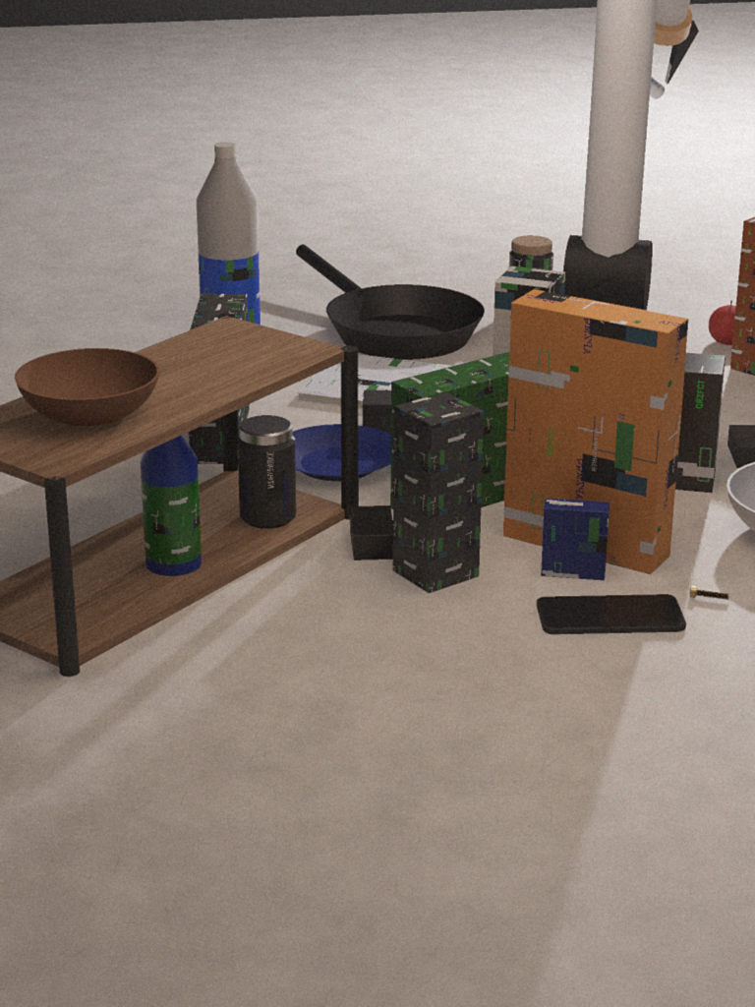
<question>What distance separates the box near (437, 491) from the plate near (326, 450)?</question>
<answer>approximately 0.42 metres</answer>
<question>Find the distance between the plate near (326, 450) and the camera.</question>
<answer>approximately 2.39 metres</answer>
<question>What's the distance to the box near (437, 491) from the camera position?</question>
<answer>approximately 1.99 metres</answer>
<question>From this vantage point, how far off is point (446, 317)?</question>
<answer>approximately 2.85 metres</answer>
<question>Please determine how far apart point (553, 287) and point (550, 173) are.</question>
<answer>approximately 1.36 metres</answer>
<question>Could you estimate how far point (29, 565) is from the camera?</question>
<answer>approximately 2.09 metres</answer>
